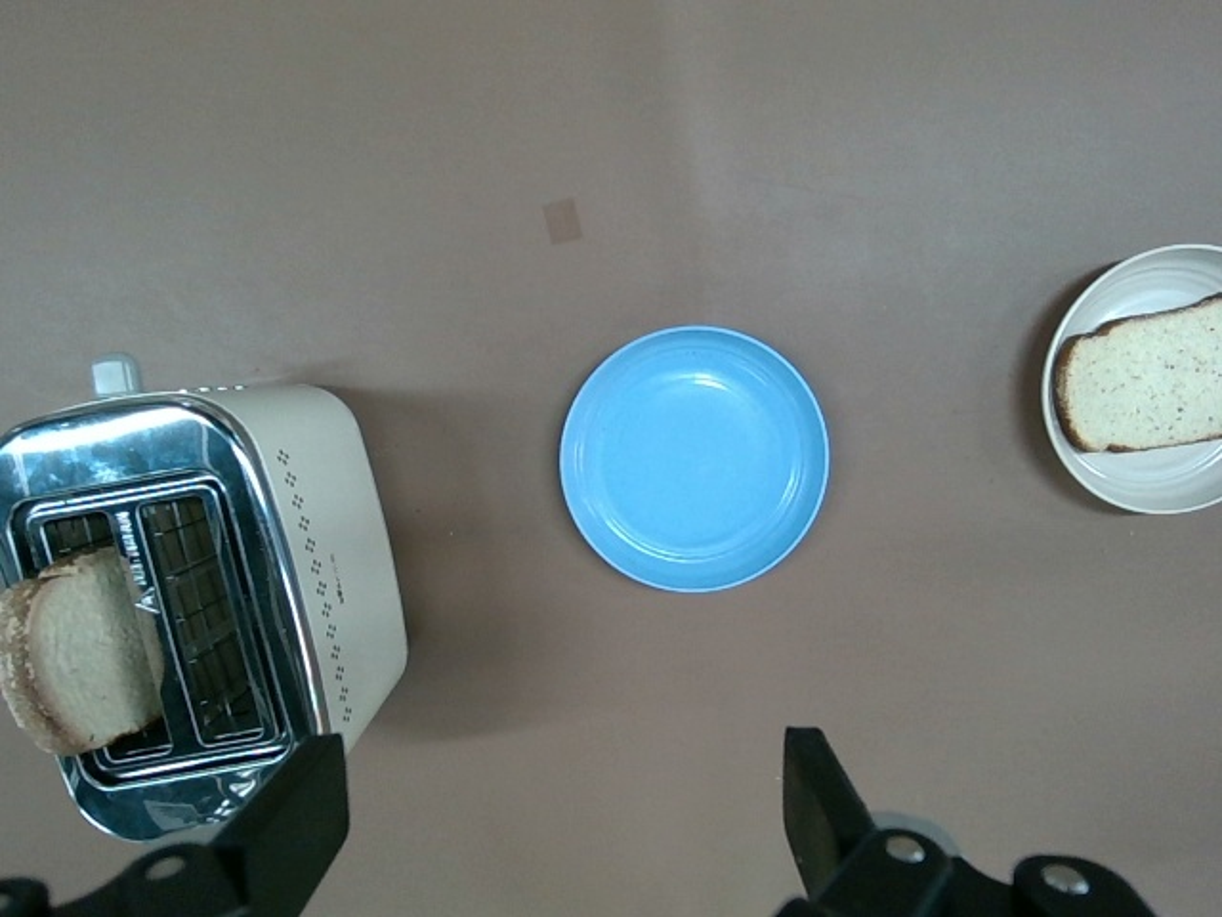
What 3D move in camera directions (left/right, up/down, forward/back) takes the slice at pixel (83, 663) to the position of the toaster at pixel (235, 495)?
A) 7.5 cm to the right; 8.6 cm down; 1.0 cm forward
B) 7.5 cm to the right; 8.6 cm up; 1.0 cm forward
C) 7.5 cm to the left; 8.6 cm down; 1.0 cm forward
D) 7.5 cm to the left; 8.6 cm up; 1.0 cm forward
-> B
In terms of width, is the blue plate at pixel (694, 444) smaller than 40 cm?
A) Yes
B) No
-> A
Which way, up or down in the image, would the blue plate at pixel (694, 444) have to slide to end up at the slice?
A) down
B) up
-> A
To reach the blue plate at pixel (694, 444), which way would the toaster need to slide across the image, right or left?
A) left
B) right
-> B
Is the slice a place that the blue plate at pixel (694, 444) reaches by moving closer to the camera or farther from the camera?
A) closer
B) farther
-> A
